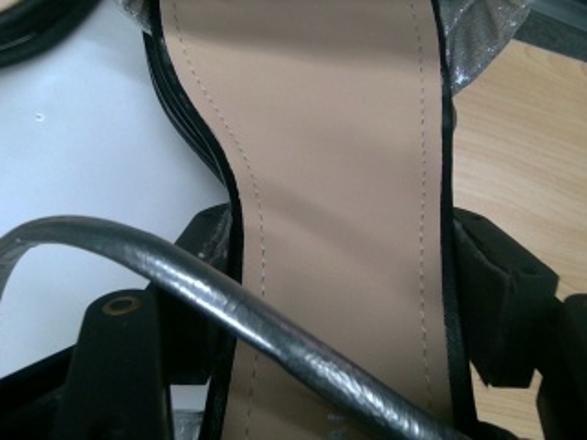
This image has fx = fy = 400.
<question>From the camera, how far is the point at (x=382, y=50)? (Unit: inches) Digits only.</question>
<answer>3.7</answer>
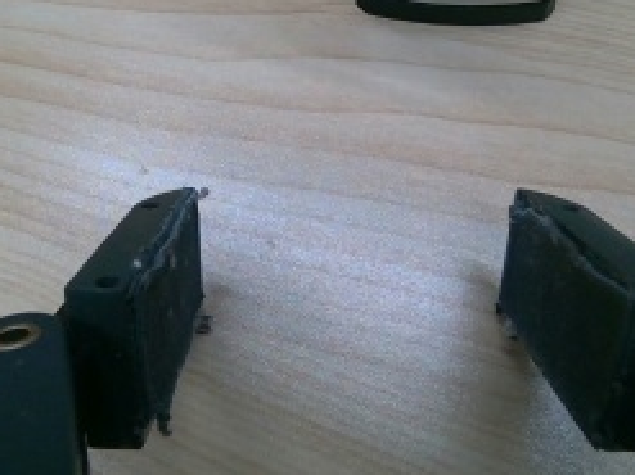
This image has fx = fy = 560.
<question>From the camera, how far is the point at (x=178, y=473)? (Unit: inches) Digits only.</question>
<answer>3.8</answer>
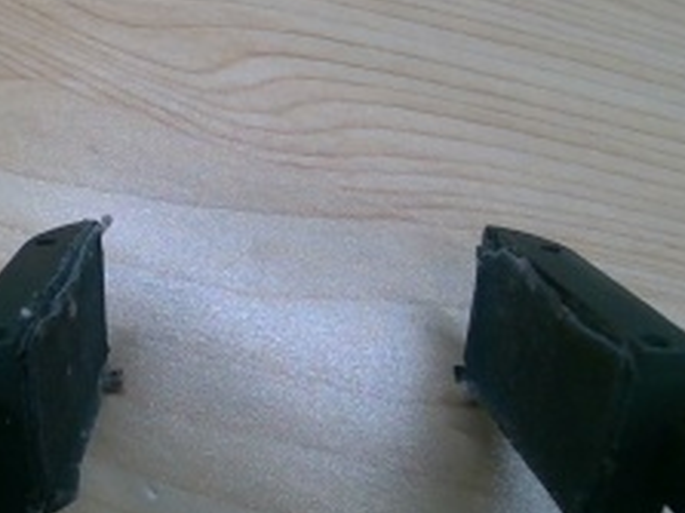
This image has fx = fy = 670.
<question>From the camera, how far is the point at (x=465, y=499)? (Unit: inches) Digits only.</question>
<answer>4.1</answer>
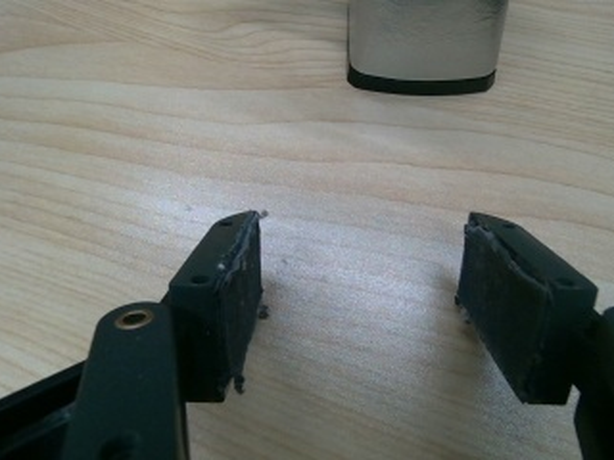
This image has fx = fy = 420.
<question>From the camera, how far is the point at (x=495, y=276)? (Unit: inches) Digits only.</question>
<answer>3.1</answer>
